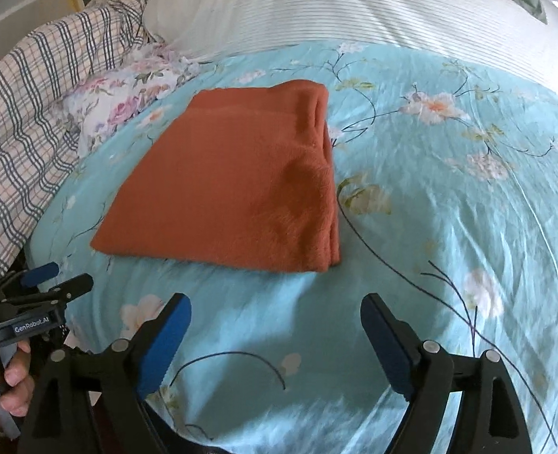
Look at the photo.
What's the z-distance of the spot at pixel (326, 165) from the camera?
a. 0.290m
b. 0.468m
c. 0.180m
c. 0.180m
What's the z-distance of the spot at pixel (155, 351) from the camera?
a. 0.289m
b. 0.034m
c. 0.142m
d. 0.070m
d. 0.070m
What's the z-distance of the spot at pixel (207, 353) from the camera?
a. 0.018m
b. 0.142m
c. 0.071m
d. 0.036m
b. 0.142m
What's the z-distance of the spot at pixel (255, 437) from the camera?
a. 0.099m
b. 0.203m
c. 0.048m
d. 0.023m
a. 0.099m
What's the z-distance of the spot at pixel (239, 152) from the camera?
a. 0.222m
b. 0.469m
a. 0.222m
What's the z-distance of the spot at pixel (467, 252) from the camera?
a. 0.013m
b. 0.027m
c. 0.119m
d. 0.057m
c. 0.119m
